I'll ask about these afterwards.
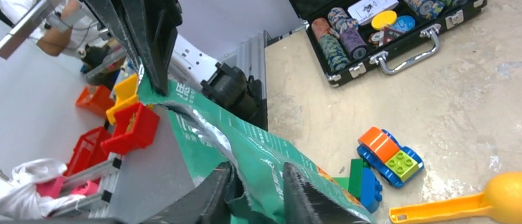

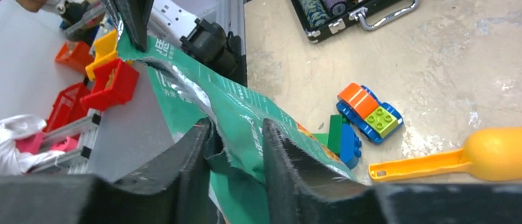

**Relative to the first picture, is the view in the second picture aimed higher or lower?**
lower

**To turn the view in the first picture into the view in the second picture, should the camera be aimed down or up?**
down

